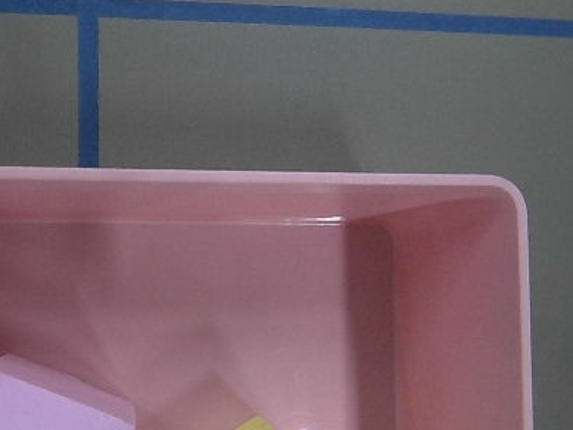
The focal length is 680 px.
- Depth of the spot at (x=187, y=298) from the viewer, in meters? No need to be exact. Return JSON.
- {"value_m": 0.33}
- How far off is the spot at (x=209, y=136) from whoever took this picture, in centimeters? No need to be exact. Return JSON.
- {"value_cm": 34}
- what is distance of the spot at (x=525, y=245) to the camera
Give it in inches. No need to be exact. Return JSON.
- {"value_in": 11}
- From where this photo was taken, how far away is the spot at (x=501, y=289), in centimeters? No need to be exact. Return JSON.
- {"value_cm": 27}
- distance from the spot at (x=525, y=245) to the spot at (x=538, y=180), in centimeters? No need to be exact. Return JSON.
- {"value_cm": 13}
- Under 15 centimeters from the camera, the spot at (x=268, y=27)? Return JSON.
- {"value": false}
